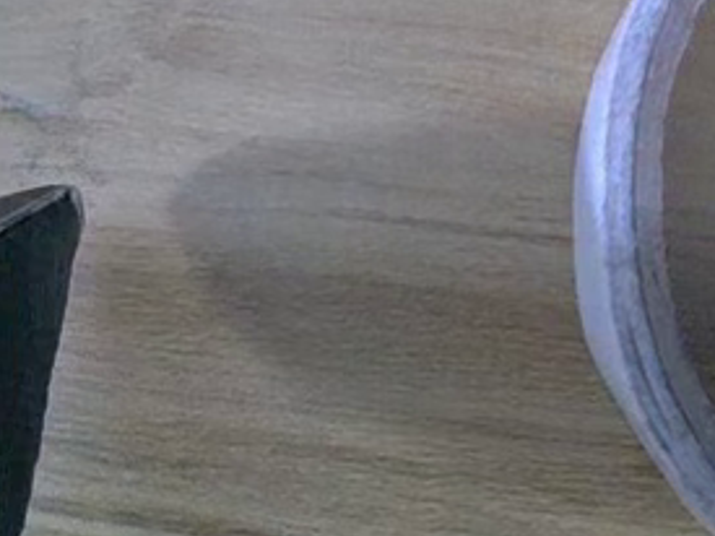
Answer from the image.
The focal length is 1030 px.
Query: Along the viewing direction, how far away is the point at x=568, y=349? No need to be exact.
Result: 110 mm
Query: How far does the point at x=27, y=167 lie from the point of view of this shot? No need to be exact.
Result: 116 mm
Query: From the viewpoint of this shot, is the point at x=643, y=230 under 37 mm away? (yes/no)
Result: no
